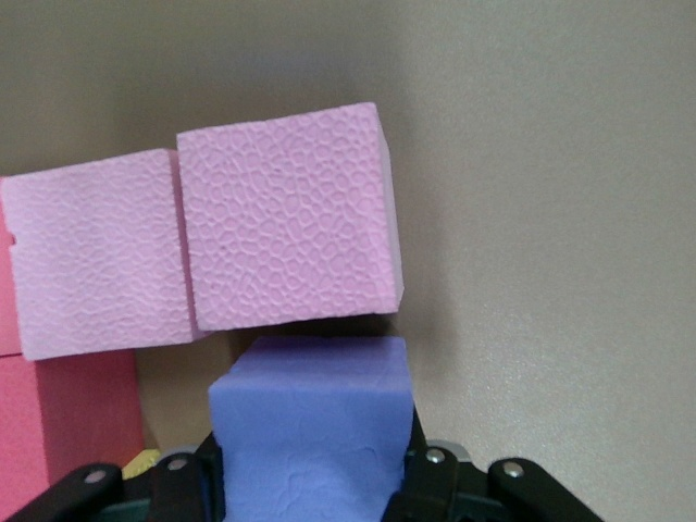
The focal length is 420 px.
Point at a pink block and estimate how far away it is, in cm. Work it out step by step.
Position in the image: (288, 196)
Edge pixels: (279, 119), (301, 319)
Size in the image = sqrt((301 - 279)^2 + (319 - 119)^2) = 201 px
Physical size: about 5.8 cm
Depth = focal length * physical size / size in the image = 420 * 5.8 / 201 = 12.1 cm
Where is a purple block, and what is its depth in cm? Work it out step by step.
Position in the image: (312, 412)
Edge pixels: (213, 429), (410, 429)
Size in the image = 410 - 213 = 197 px
Physical size: about 5.6 cm
Depth = focal length * physical size / size in the image = 420 * 5.6 / 197 = 11.9 cm
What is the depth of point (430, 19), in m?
0.175
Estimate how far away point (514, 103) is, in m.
0.171
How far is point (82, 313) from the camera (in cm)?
13.9
